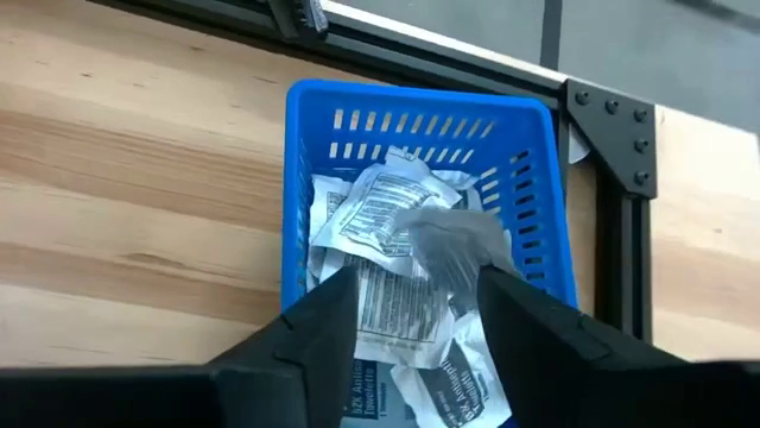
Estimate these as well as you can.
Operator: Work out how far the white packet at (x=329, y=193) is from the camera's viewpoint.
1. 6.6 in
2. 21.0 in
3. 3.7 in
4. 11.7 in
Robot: 1
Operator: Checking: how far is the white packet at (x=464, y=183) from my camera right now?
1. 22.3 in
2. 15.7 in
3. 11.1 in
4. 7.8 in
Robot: 4
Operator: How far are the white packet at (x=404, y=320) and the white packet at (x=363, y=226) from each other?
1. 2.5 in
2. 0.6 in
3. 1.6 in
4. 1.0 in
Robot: 3
